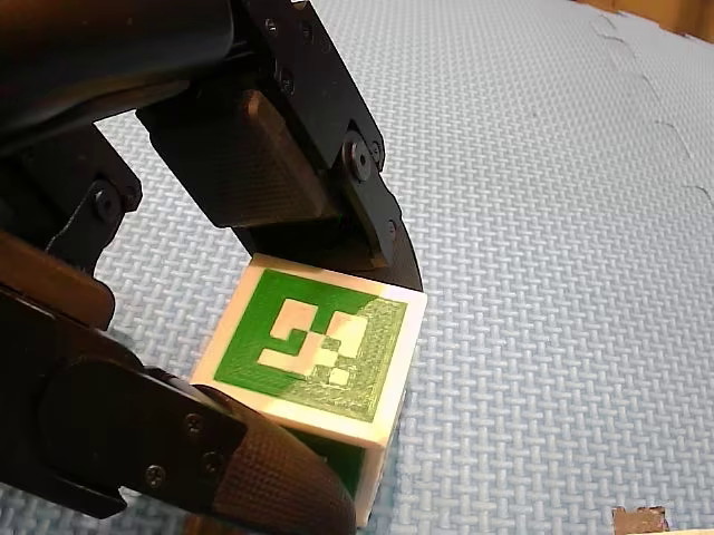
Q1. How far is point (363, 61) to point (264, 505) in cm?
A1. 24.0

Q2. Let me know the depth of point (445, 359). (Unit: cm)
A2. 17.2

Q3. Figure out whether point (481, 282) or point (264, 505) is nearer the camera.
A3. point (264, 505)

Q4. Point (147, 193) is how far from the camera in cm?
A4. 21.4

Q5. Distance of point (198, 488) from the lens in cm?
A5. 9.3

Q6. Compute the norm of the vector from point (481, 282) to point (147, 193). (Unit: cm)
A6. 9.8

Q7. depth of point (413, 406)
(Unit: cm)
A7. 16.0

